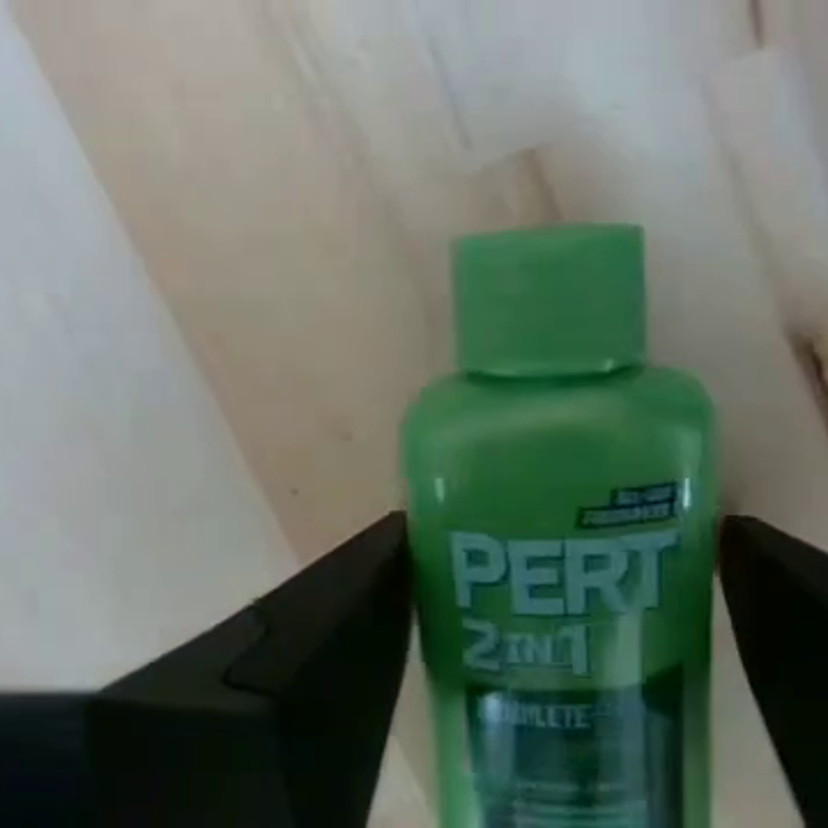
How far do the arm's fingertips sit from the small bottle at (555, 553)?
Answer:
Approx. 29 millimeters
